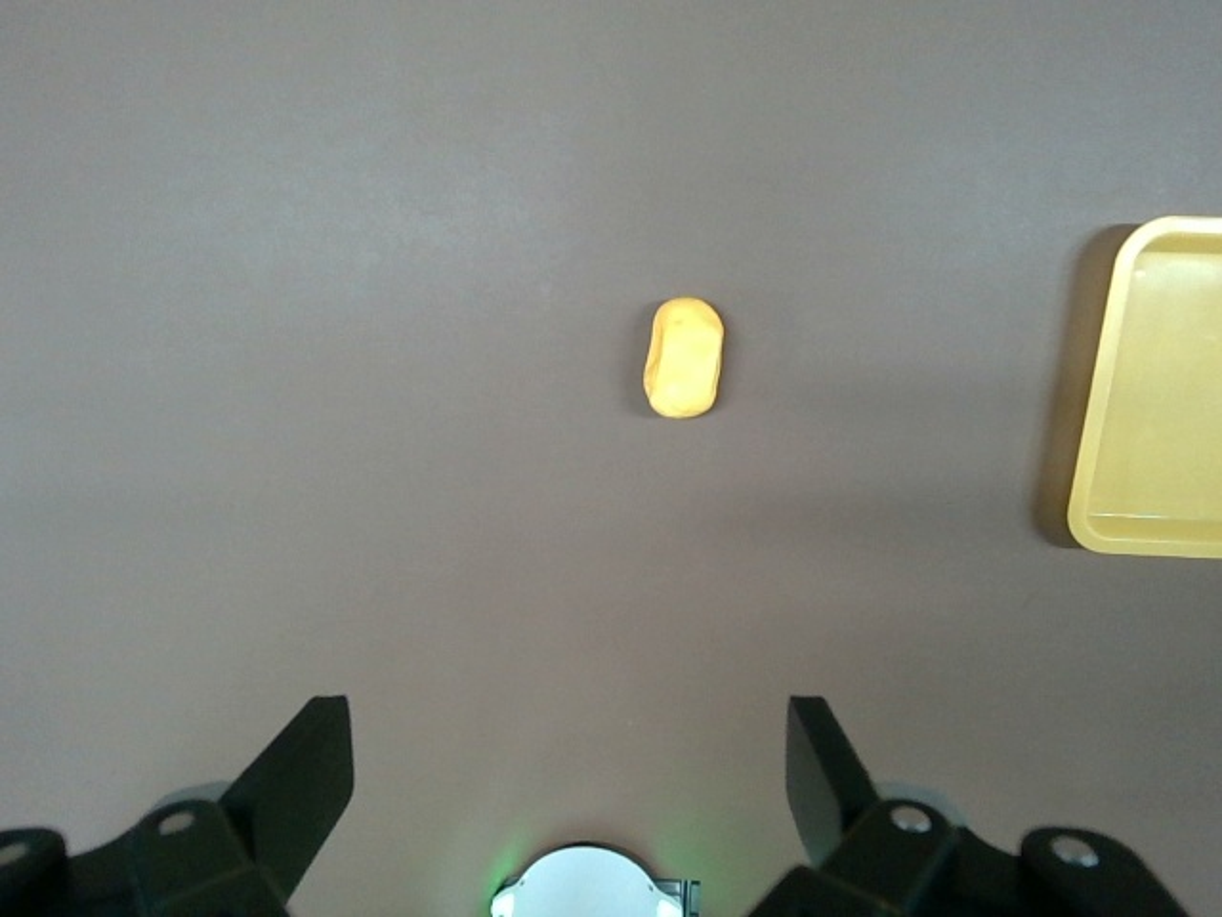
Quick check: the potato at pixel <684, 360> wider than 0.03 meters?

yep

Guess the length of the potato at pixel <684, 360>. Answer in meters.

approximately 0.093 meters

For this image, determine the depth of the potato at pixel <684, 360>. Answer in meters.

approximately 0.558 meters

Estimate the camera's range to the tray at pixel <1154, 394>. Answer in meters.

approximately 0.594 meters

